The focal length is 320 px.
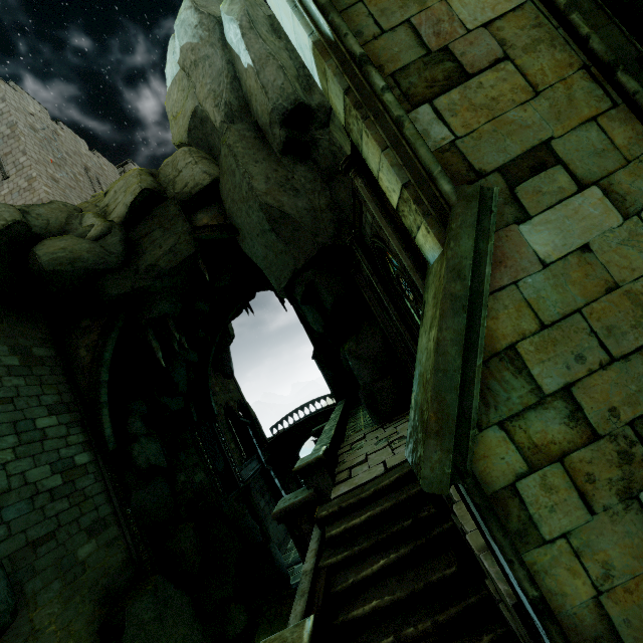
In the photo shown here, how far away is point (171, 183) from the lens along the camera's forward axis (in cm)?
1466

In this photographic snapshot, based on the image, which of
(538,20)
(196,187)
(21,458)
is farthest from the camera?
(196,187)

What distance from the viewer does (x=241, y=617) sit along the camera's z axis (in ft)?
44.5

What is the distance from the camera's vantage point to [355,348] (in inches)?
523

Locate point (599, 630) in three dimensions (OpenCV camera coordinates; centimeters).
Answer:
(180, 200, 208)

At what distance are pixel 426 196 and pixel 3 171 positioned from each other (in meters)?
24.9

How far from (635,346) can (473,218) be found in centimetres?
145

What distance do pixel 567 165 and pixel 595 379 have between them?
1.65 m

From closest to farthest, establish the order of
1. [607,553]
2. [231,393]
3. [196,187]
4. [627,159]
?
1. [607,553]
2. [627,159]
3. [196,187]
4. [231,393]

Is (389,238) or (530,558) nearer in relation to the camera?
(530,558)

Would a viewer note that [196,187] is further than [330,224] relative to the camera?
Yes

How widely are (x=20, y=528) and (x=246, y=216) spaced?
12.8m

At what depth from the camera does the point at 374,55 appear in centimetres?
285

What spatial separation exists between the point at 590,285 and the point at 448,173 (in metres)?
1.36

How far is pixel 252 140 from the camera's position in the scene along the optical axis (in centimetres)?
1273

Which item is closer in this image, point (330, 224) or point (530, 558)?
point (530, 558)

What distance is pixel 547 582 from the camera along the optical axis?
7.05 ft

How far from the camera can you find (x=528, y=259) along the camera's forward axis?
8.05 ft

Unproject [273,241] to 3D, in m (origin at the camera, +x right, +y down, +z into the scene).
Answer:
(-1.93, -3.23, 13.01)

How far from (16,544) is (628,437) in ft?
48.0

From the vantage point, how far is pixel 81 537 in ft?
37.4

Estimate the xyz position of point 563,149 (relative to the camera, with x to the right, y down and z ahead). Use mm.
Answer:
(1911, -1363, 2543)

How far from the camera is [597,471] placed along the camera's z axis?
7.24 feet
